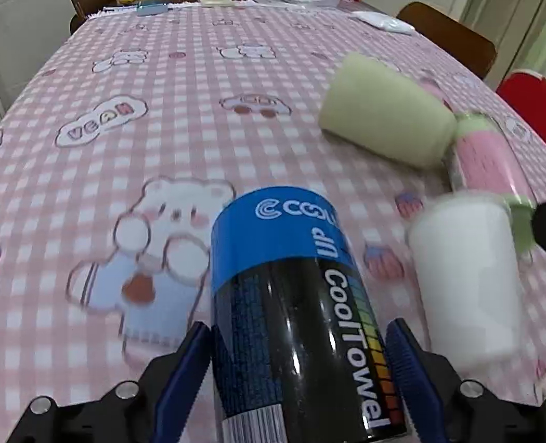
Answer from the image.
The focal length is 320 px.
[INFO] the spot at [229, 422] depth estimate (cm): 8.4
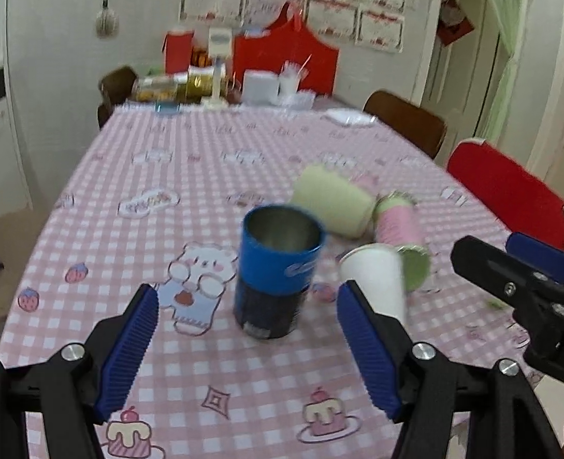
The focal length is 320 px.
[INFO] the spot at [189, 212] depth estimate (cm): 44.2
